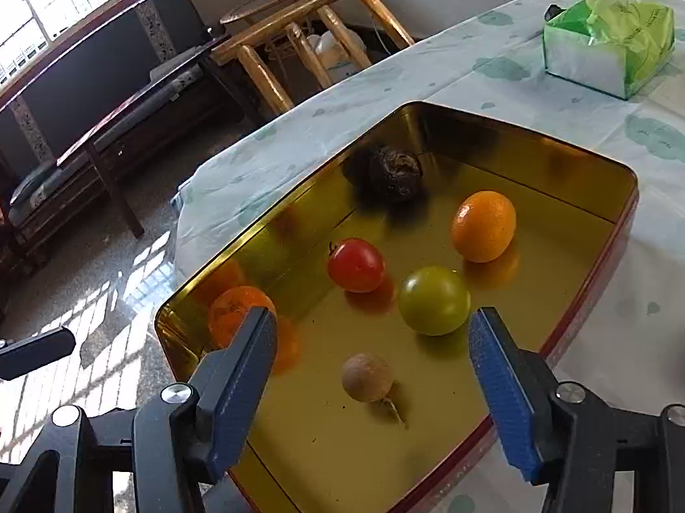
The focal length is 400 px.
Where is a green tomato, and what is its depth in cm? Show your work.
Pixel: (433, 293)
Edge pixels: (418, 269), (449, 332)
Apparent span = √((449 − 418)² + (332 − 269)²) = 70 px
Actual span ≈ 3.5 cm
Depth = focal length × actual span / apparent span = 400 × 3.5 / 70 = 20.0 cm
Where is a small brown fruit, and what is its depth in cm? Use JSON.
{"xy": [365, 373], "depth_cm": 17.9}
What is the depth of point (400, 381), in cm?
19.2
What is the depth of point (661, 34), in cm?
27.9
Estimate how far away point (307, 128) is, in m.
0.40
